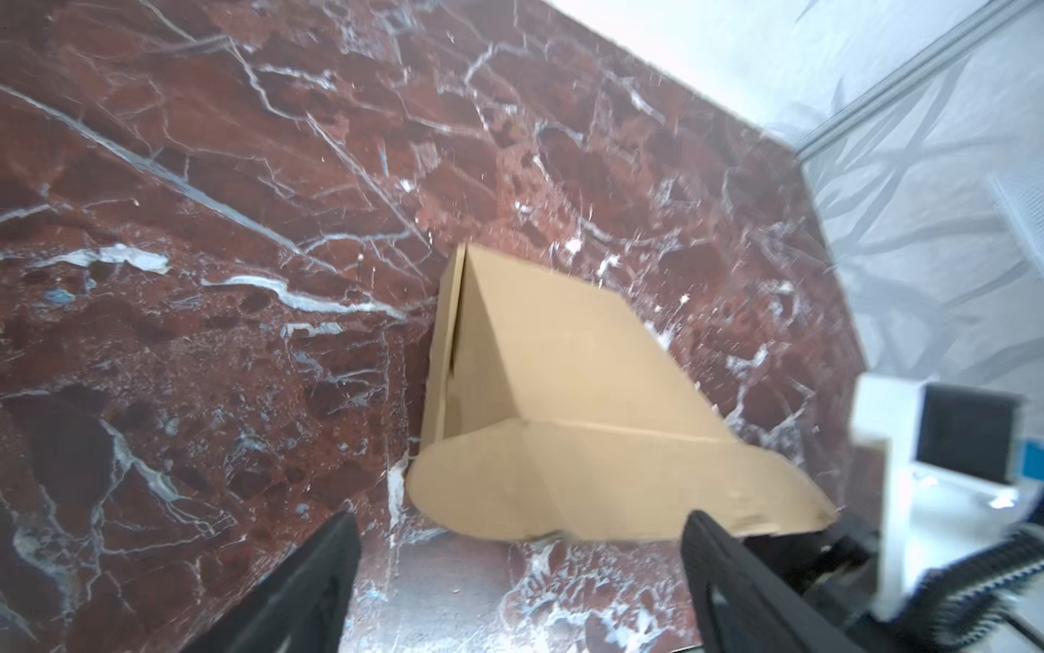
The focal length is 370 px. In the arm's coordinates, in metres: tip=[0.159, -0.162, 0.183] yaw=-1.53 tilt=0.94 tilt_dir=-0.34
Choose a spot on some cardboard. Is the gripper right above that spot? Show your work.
Cardboard: pixel (574, 436)
Where the gripper would land: (394, 504)
Gap right in the image: about 0.047 m
Gap up in the image: about 0.029 m
Image right, in the arm's axes = (cos(yaw), sin(yaw)) = (cos(-1.53), sin(-1.53)) = (0.041, -0.999)
Image up, in the arm's axes = (-sin(yaw), cos(yaw)) = (0.999, 0.041)
Move = gap right * image right + gap up * image up = 0.047 * (0.041, -0.999) + 0.029 * (0.999, 0.041) = (0.031, -0.046) m
New position = tip + move = (0.159, -0.162) + (0.031, -0.046) = (0.190, -0.208) m
Distance to move = sqrt(0.031^2 + (-0.046)^2) = 0.055 m
Lined up (within 0.02 m)? 0.055 >= 0.02, so no
